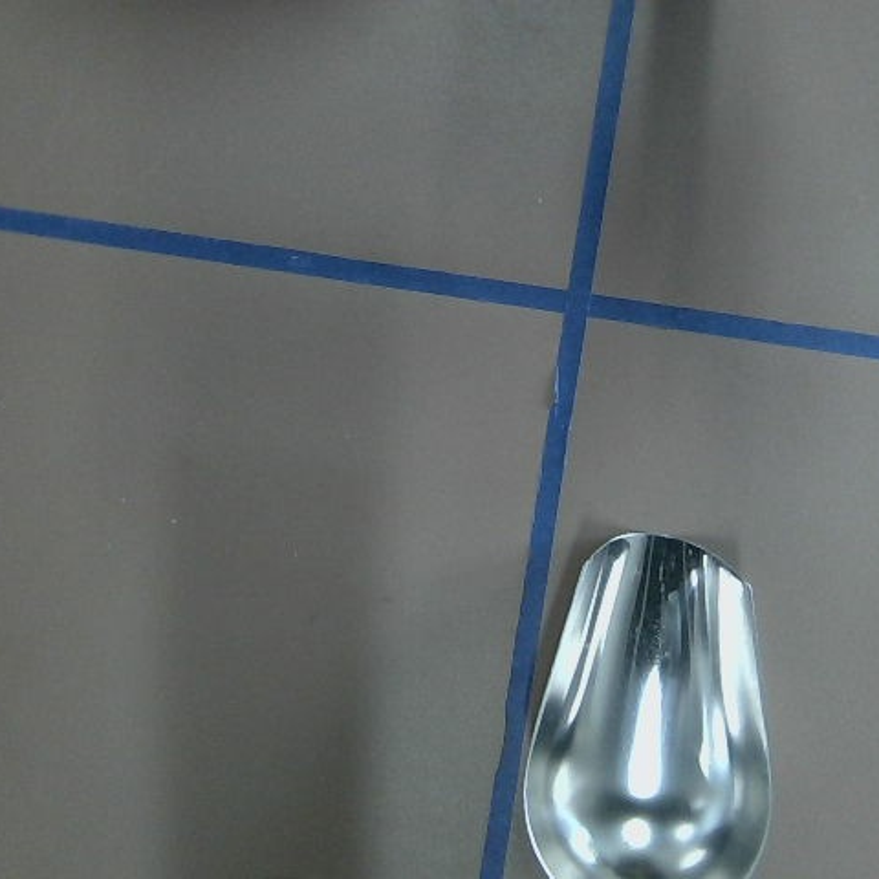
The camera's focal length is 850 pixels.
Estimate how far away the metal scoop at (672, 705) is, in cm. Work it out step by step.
Physical size ≈ 9.3 cm
Endpoints: (541, 705), (760, 705)
Size in pixels = 760 - 541 = 219 px
Distance = focal length × physical size / size in pixels = 850 × 9.3 / 219 = 36.1 cm
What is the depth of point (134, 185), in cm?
36.3
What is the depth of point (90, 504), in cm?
36.5
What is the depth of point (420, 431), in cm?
36.8
